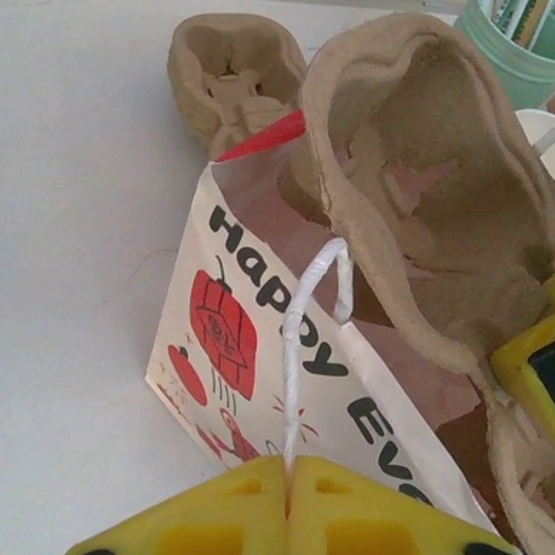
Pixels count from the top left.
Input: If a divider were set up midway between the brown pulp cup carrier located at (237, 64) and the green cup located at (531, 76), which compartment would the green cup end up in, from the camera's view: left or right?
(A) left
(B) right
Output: (B)
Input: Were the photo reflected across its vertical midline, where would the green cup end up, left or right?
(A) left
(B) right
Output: (A)
